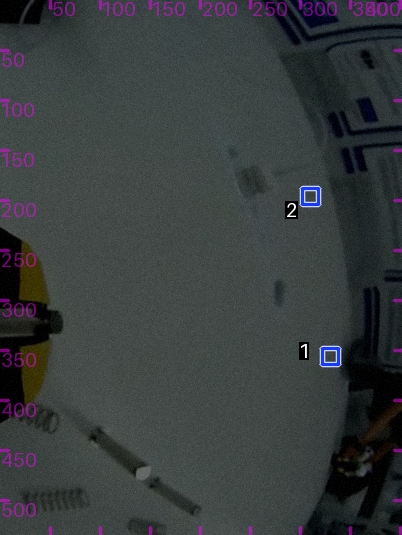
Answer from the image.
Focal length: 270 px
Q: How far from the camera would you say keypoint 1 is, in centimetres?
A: 68.6
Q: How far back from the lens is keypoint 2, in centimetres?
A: 57.5
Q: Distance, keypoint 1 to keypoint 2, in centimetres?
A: 44.8
